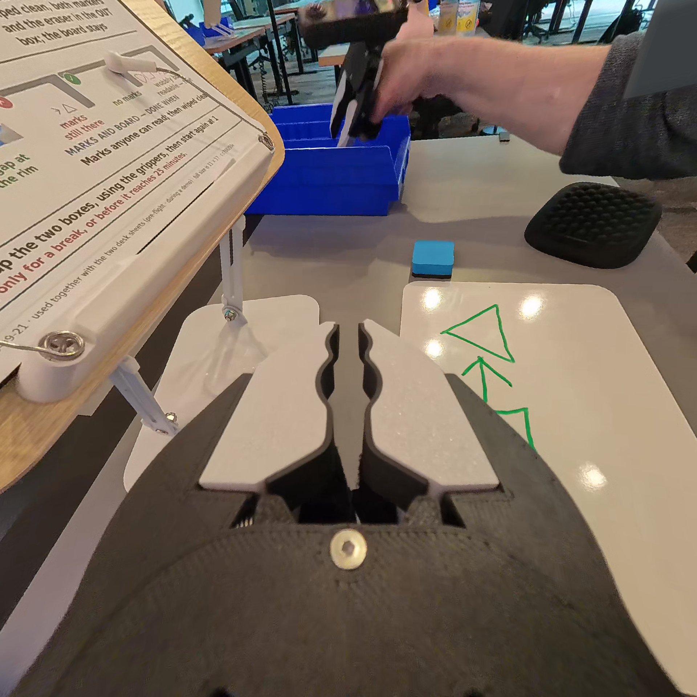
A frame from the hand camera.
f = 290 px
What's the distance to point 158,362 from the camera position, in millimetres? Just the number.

329

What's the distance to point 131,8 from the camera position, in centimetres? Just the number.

20.3

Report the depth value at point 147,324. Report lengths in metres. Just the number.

0.143

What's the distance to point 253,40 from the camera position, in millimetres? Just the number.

2937

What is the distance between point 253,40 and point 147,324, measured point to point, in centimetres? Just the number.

424.5

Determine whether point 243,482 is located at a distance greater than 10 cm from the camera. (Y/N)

N

